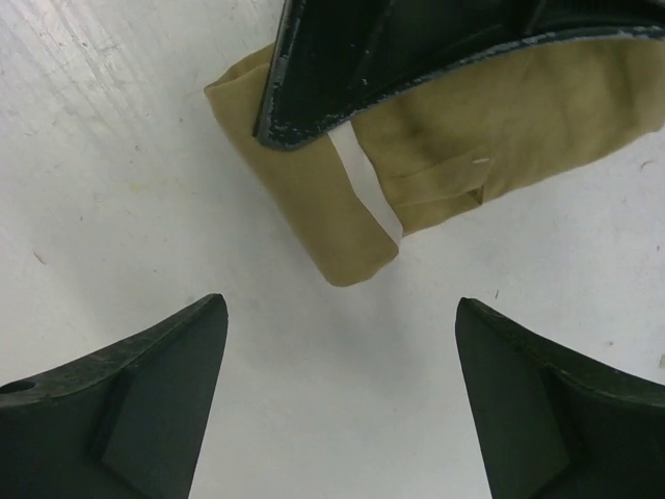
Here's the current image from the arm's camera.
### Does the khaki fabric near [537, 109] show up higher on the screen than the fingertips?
Yes.

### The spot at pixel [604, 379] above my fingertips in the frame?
No.

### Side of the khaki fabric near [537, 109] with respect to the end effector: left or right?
To reach the khaki fabric, the hand has to go right.

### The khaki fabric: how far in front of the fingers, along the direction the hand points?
Moving straight along its axis, the tool tip reaches the level of the khaki fabric after 3.2 inches.

